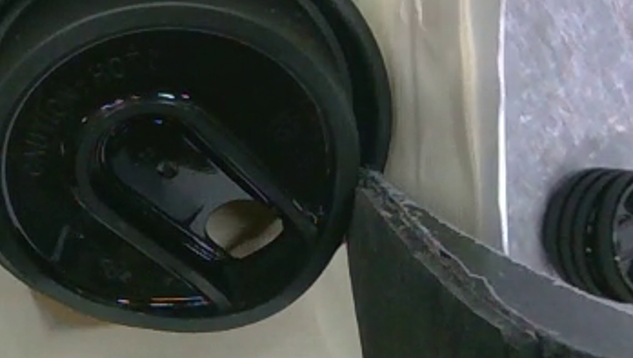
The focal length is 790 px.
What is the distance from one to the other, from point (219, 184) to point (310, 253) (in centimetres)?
2.1

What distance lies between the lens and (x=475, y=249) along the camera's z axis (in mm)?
107

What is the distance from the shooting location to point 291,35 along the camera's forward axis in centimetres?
13.0

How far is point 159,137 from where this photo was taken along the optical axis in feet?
0.45

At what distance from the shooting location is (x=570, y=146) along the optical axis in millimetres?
600

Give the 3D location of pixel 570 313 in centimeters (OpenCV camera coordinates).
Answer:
(2.5, 1.4, 8.8)

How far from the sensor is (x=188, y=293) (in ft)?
0.51

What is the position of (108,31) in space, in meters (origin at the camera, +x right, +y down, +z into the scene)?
(-0.033, -0.023, 0.121)

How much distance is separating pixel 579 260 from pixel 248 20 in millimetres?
480

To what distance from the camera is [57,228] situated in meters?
0.14

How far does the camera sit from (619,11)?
2.014 ft

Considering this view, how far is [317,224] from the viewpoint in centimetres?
14.9

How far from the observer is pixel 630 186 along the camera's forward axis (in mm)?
558

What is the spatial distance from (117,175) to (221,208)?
0.84 inches

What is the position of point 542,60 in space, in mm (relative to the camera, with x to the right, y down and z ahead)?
(153, -83, 571)

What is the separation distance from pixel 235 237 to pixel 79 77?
0.04 m
